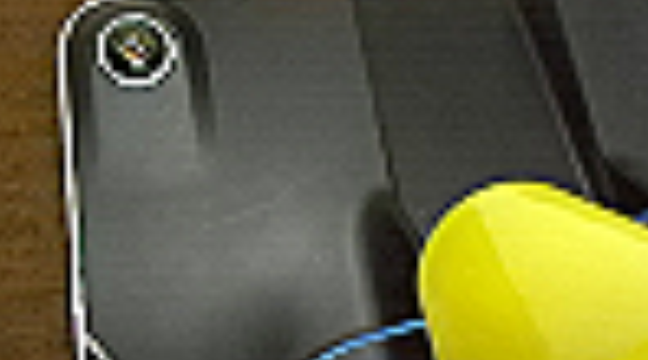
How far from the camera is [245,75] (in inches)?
17.55

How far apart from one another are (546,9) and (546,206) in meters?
0.402

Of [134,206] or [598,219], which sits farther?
[134,206]

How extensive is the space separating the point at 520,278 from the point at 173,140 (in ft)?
1.034

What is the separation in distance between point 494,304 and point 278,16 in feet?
1.152

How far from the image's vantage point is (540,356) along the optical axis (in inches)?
5.42

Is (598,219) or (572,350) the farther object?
(598,219)

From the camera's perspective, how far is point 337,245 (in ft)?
1.405

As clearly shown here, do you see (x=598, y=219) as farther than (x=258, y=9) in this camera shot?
No

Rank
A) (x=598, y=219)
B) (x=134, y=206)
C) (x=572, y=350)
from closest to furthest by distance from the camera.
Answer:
1. (x=572, y=350)
2. (x=598, y=219)
3. (x=134, y=206)

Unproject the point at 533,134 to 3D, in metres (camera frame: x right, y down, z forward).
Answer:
(0.186, -0.041, 0.518)

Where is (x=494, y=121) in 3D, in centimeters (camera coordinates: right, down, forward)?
(15.0, -5.2, 51.4)

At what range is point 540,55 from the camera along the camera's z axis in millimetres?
535

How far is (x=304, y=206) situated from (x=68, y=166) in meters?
0.164

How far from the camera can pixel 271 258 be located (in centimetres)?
42.0

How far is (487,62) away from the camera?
1.736 feet

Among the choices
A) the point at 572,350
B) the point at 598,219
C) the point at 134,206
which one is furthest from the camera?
the point at 134,206

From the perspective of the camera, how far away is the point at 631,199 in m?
0.492

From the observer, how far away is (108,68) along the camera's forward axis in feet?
1.396

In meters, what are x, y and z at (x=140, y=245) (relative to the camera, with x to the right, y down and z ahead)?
(-0.123, 0.044, 0.409)

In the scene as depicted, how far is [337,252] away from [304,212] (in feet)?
0.120

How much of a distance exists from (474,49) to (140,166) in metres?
0.308

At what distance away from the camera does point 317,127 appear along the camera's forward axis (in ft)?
1.465
